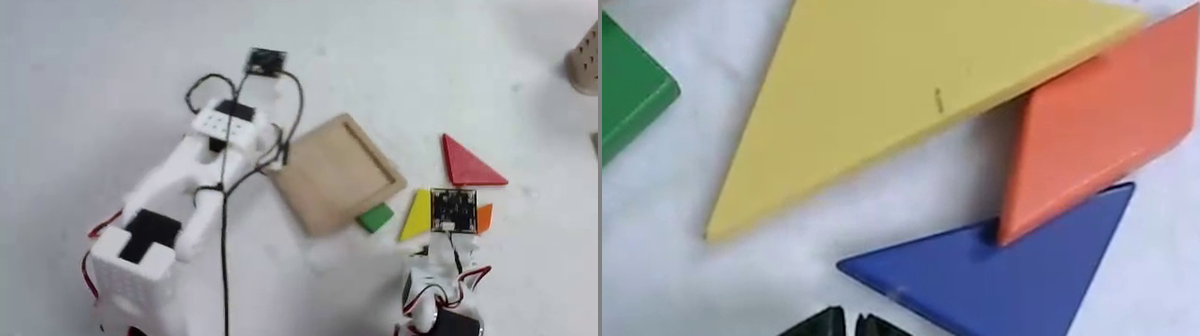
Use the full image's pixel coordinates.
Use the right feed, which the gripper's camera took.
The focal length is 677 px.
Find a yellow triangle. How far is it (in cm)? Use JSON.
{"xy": [886, 68], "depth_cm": 13.8}
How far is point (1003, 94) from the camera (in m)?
0.138
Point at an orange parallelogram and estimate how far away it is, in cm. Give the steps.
Pixel: (1103, 121)
Edges: (1069, 73), (1127, 173)
Size in the image = sqrt((1127 - 1069)**2 + (173 - 73)**2) = 116 px
True size ~ 2.4 cm
Distance from the camera = focal length * true size / size in the image = 677 * 2.4 / 116 = 14.0 cm
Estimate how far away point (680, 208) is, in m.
0.141
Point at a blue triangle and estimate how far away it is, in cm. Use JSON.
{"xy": [1000, 280], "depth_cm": 14.0}
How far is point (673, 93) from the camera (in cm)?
13.8
